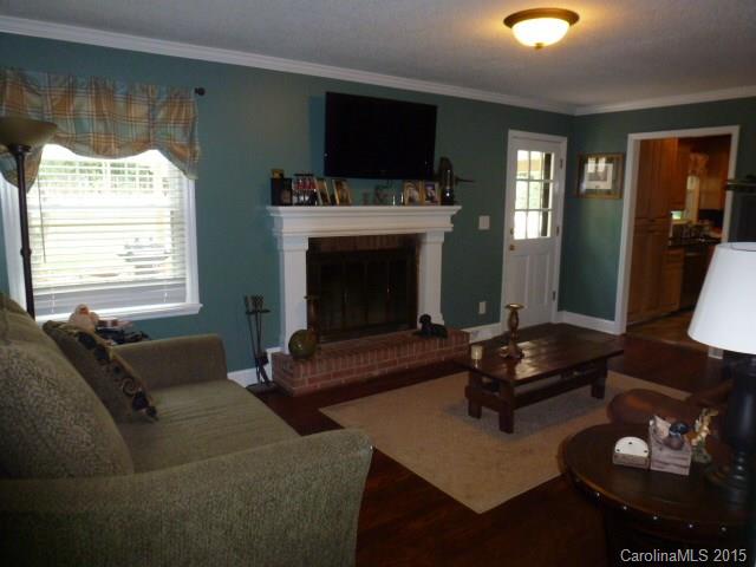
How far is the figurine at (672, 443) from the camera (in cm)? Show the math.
Edge pixels: (658, 416), (658, 471)
Actual span ~ 18.4 cm
Apparent span = 471 - 416 = 55 px
Focal length ~ 520 px
Depth = focal length * actual span / apparent span = 520 * 18.4 / 55 = 174.0 cm
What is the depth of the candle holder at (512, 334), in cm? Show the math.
Edge pixels: (511, 302), (512, 359)
Actual span ~ 38.2 cm
Apparent span = sqrt((512 - 511)**2 + (359 - 302)**2) = 57 px
Depth = focal length * actual span / apparent span = 520 * 38.2 / 57 = 348.5 cm
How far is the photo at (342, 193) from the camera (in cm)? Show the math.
Edge pixels: (339, 178), (343, 205)
Actual span ~ 21.2 cm
Apparent span = sqrt((343 - 339)**2 + (205 - 178)**2) = 27 px
Depth = focal length * actual span / apparent span = 520 * 21.2 / 27 = 408.3 cm
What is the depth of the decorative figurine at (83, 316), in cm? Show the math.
Edge pixels: (69, 315), (97, 325)
Actual span ~ 17.4 cm
Apparent span = sqrt((97 - 69)**2 + (325 - 315)**2) = 30 px
Depth = focal length * actual span / apparent span = 520 * 17.4 / 30 = 301.6 cm
